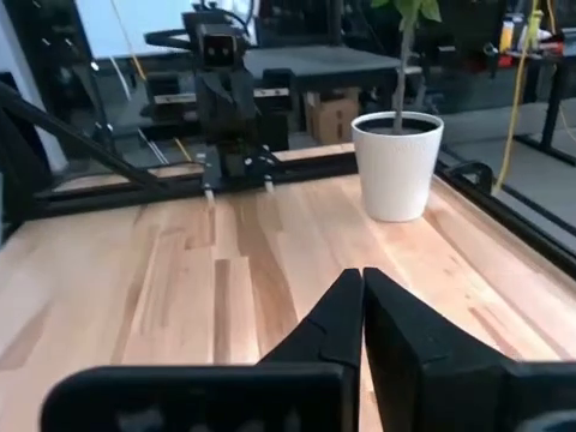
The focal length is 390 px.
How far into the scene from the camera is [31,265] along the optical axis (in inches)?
21.87

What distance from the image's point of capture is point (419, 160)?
1.644 ft

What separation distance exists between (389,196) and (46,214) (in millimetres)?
559

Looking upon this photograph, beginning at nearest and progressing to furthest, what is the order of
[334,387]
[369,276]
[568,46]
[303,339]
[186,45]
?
[334,387] → [303,339] → [369,276] → [186,45] → [568,46]

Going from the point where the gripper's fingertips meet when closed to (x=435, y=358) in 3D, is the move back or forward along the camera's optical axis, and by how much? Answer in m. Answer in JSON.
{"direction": "back", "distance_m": 0.050}

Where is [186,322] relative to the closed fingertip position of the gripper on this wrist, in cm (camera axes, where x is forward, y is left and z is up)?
(31.9, 12.8, -9.5)

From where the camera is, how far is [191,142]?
100.8 centimetres

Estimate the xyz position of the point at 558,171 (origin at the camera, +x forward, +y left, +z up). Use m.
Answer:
(2.516, -1.880, 0.313)

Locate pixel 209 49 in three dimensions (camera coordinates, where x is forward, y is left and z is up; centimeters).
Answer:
(51.1, 9.9, 21.4)

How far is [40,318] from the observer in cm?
45.8

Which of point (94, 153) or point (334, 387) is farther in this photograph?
point (94, 153)

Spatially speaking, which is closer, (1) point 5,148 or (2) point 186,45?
(2) point 186,45

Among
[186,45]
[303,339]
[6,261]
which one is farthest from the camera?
[6,261]

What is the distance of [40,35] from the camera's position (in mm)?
3091

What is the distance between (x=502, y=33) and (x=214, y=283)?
7.865 ft

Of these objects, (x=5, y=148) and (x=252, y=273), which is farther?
(x=5, y=148)

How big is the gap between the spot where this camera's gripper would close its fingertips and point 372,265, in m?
0.382

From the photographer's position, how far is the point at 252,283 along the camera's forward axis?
47.2cm

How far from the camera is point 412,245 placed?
0.504 meters

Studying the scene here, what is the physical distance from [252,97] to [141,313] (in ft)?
0.956

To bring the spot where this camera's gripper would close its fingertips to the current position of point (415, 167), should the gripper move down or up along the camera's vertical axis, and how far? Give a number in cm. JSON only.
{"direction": "up", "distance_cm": 8.3}

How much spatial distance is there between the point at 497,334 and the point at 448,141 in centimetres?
314.8

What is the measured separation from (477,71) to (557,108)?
1118mm

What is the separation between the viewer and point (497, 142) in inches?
121.36

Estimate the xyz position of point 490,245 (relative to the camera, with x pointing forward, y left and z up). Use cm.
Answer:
(48.5, -26.5, -3.9)

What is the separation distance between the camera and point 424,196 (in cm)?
54.9

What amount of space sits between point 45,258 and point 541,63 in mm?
2902
